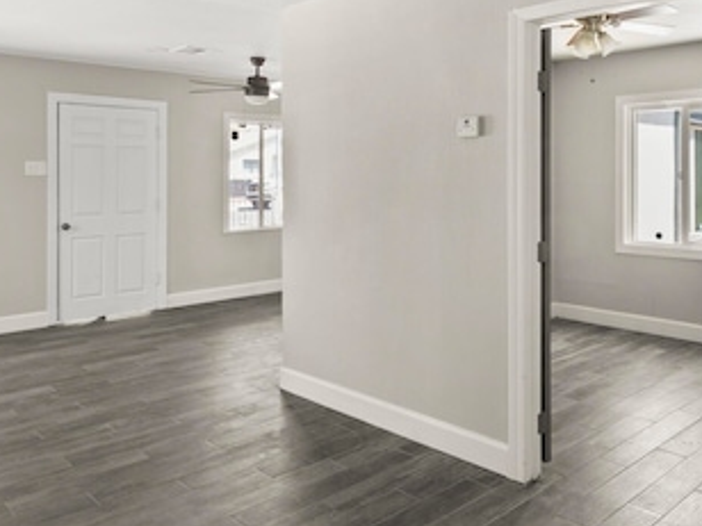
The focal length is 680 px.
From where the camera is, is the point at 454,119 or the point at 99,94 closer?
the point at 454,119

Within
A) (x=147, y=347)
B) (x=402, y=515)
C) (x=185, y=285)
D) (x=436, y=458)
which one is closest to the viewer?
(x=402, y=515)

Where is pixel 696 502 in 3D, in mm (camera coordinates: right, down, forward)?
(1519, 1035, 3014)

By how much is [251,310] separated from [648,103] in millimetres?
4526

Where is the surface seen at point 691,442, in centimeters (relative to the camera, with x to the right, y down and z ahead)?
(183, 95, 364)

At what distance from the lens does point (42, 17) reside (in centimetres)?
488

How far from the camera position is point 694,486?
3.16 m

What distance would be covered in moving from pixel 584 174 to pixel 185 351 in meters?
3.99

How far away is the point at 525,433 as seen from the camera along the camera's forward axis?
324 cm

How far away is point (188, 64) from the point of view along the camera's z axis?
698cm

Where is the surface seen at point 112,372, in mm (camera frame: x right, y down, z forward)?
(-1735, 775, 5332)

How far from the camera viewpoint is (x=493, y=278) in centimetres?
330

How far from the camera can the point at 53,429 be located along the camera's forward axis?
419cm

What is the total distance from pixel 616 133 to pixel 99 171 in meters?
5.13

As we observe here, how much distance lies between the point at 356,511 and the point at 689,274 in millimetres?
4031

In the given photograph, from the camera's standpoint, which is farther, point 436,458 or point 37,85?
point 37,85

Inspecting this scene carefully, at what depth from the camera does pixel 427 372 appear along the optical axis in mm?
3715

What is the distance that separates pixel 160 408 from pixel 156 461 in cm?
81

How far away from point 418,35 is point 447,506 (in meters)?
2.31

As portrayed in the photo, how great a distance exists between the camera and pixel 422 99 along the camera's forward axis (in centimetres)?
354

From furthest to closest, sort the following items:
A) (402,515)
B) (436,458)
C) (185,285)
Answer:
1. (185,285)
2. (436,458)
3. (402,515)

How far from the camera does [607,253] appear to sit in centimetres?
630
